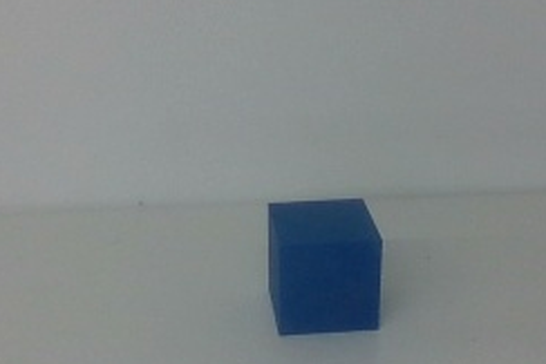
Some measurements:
**I'm about to grab the blue cube. How wide is it? No need to be exact. Tell me briefly.**
Looks like 5 centimeters.

